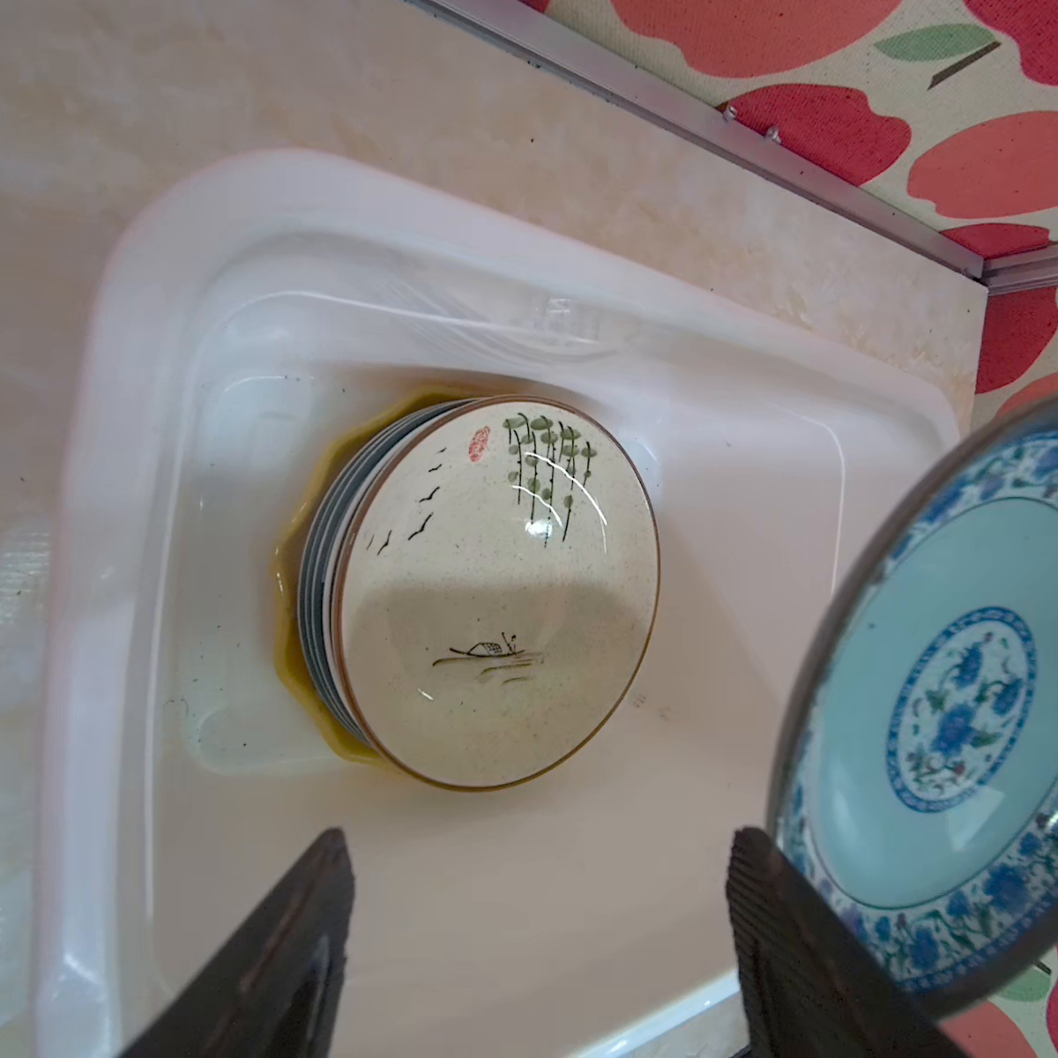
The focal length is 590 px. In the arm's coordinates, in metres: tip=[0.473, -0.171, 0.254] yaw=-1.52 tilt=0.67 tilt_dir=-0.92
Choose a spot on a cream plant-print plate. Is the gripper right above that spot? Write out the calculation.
Cream plant-print plate: at (500, 575)
Spot straight below the gripper: (304, 601)
Gap right in the image ≈ 0.092 m
Gap up in the image ≈ 0.000 m
Image right, in the arm's axes = (cos(yaw), sin(yaw)) = (cos(-1.52), sin(-1.52)) = (0.051, -0.999)
Image up, in the arm's axes = (-sin(yaw), cos(yaw)) = (0.999, 0.051)
Move = gap right · image right + gap up · image up = 0.092 · (0.051, -0.999) + 0.000 · (0.999, 0.051) = (0.005, -0.092) m
Goal = tip + move = (0.473, -0.171) + (0.005, -0.092) = (0.478, -0.263) m
Length of the move = √(0.005² + (-0.092)²) = 0.092 m
Lined up (within 0.02 m)? 0.092 ≥ 0.02, so no
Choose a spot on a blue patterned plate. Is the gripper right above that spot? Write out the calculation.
Blue patterned plate: at (1029, 600)
Spot straight below the gripper: (304, 601)
Gap right in the image ≈ 0.141 m
Gap up in the image ≈ 0.022 m
Image right, in the arm's axes = (cos(yaw), sin(yaw)) = (cos(-1.52), sin(-1.52)) = (0.051, -0.999)
Image up, in the arm's axes = (-sin(yaw), cos(yaw)) = (0.999, 0.051)
Move = gap right · image right + gap up · image up = 0.141 · (0.051, -0.999) + 0.022 · (0.999, 0.051) = (0.029, -0.140) m
Goal = tip + move = (0.473, -0.171) + (0.029, -0.140) = (0.502, -0.311) m
Length of the move = √(0.029² + (-0.140)²) = 0.143 m
Lined up (within 0.02 m)? 0.143 ≥ 0.02, so no
